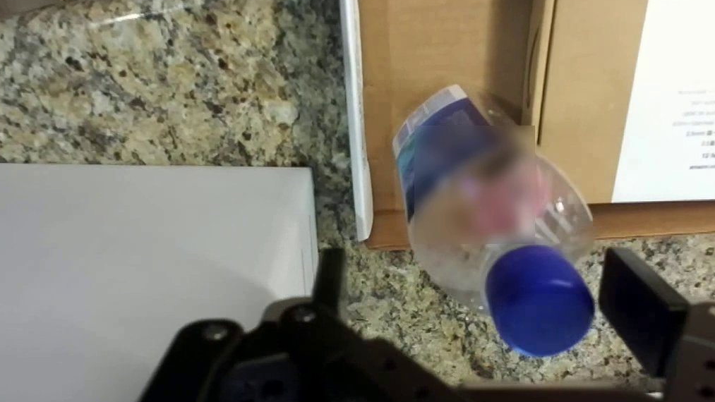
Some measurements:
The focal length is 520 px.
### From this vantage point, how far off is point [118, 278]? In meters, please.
From where the picture was taken, point [118, 278] is about 0.20 m away.

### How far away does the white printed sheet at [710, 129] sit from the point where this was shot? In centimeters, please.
In camera coordinates, the white printed sheet at [710, 129] has a depth of 29 cm.

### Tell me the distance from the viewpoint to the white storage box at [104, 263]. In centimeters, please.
The distance between the lens and the white storage box at [104, 263] is 21 cm.

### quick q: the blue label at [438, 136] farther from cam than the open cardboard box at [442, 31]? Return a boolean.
false

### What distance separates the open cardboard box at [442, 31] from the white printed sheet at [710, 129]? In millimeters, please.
Straight-line distance, the open cardboard box at [442, 31] to the white printed sheet at [710, 129]: 162 mm.

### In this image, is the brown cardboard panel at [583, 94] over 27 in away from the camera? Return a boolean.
false

